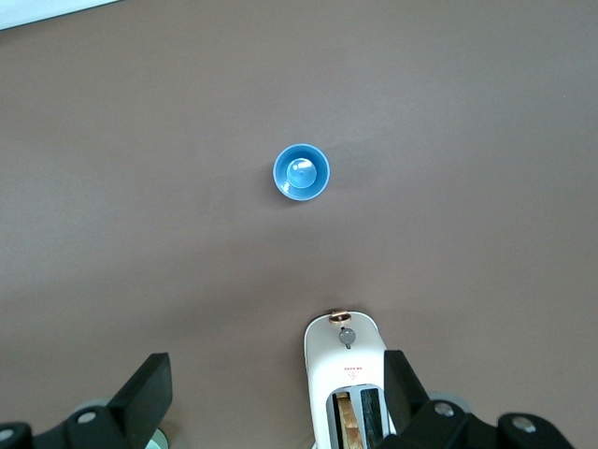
[request] Determine the physical width of the blue cup. I need it in centimeters. Leave out the unit.
[reply] 8.9
[request] How far off is the blue cup from whoever took this picture in centimeters? Leave out the unit.
[reply] 61.0
